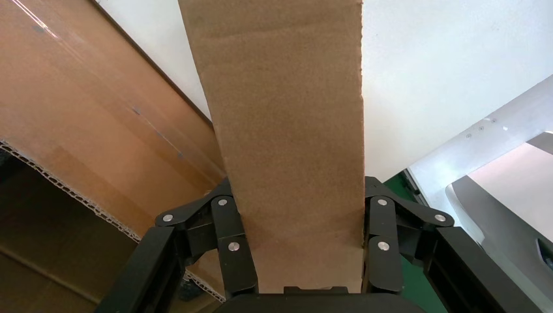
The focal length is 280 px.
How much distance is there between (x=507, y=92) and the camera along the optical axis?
0.370 meters

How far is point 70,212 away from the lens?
421mm

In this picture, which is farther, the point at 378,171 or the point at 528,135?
the point at 528,135

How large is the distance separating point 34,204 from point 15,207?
0.020 meters

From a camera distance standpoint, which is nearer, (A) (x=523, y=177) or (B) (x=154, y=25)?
(B) (x=154, y=25)

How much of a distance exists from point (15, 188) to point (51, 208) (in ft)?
0.163

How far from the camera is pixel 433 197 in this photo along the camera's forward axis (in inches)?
35.48

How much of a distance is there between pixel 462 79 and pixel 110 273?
0.567 metres

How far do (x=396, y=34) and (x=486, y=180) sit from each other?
0.704 metres

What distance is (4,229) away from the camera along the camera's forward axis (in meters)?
0.356

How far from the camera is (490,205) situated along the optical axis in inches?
29.97

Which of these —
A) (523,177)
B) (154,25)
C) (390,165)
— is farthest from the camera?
(523,177)

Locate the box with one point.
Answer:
[287, 117]

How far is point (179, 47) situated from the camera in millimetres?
301

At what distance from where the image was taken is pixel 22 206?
379 millimetres

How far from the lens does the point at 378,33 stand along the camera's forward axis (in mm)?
321

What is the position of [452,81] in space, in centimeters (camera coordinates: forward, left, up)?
(35.7, -22.2, 10.0)

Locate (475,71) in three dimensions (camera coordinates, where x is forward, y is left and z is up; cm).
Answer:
(35.3, -24.9, 11.1)
